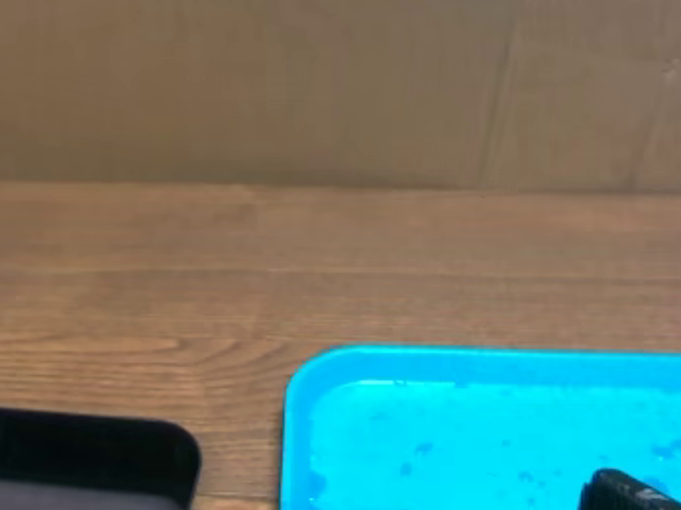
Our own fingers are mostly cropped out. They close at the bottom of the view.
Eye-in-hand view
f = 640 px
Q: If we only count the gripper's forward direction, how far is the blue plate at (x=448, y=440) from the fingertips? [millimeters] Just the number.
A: 186
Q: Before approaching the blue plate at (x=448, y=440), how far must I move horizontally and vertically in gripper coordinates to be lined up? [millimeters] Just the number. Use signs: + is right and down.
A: (93, 150)
